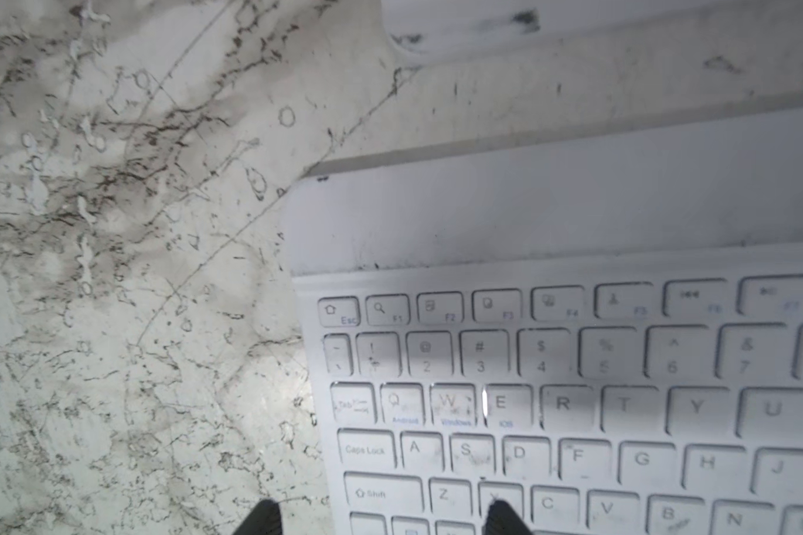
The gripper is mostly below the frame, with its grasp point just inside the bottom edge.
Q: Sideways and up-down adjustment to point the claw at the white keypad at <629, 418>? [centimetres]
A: 7.4 centimeters right; 0.5 centimeters up.
